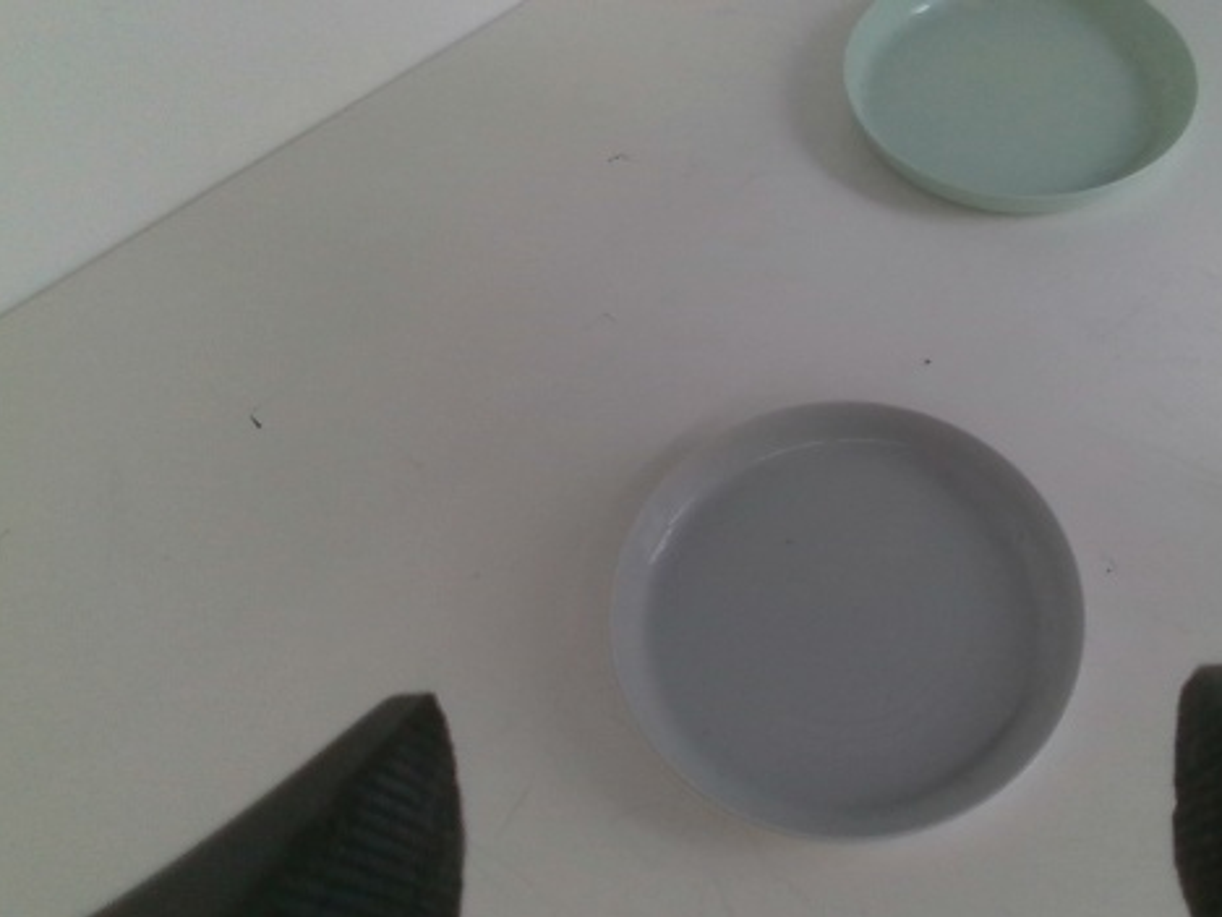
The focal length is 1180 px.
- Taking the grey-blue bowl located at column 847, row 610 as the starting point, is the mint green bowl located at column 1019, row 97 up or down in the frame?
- up
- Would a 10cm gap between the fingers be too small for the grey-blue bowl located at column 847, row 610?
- yes
